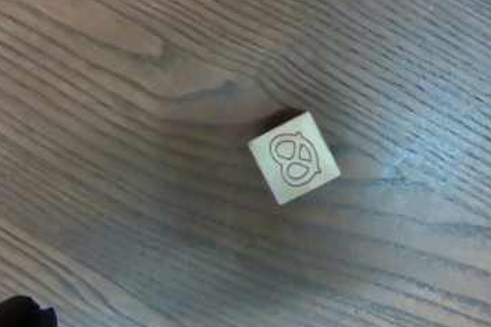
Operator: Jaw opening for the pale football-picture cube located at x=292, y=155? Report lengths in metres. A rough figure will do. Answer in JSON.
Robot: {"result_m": 0.03}
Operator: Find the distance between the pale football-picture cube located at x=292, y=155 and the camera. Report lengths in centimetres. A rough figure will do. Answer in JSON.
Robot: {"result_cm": 19}
